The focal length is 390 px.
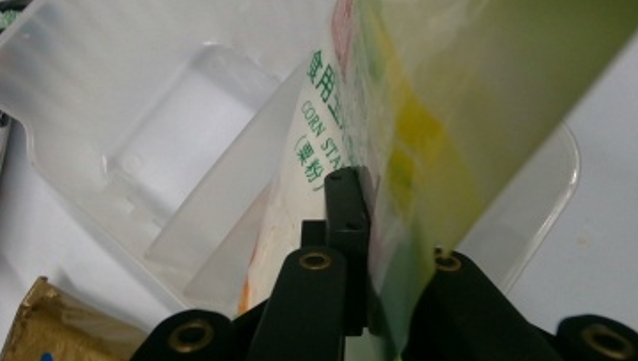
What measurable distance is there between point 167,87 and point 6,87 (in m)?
0.093

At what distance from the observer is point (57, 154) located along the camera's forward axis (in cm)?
22.1

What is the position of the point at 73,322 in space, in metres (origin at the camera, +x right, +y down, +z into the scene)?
(-0.131, 0.076, 0.205)

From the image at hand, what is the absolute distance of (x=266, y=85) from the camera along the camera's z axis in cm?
25.5

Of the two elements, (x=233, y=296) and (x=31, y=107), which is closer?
(x=233, y=296)

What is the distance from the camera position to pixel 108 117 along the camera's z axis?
0.798ft

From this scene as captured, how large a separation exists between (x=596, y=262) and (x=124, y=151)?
286 mm

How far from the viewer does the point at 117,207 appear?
24.6 cm

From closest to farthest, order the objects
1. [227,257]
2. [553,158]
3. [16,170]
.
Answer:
1. [553,158]
2. [227,257]
3. [16,170]

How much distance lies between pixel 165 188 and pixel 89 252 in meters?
0.061

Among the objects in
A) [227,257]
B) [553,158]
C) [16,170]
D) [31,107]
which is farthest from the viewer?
[16,170]

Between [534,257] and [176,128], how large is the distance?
0.229 metres

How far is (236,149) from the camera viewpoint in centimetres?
17.7

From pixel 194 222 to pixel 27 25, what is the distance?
0.121 meters

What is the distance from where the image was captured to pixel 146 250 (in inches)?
6.78

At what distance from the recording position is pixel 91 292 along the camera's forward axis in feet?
0.765

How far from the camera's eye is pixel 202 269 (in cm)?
17.0

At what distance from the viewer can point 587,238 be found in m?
0.202

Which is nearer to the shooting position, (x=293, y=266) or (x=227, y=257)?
(x=293, y=266)

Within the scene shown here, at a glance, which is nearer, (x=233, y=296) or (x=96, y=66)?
(x=233, y=296)

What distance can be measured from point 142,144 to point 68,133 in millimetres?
42

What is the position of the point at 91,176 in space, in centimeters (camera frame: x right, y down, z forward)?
(-14.8, -0.3, 25.0)

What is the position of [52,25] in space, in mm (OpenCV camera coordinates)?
(-130, -76, 189)
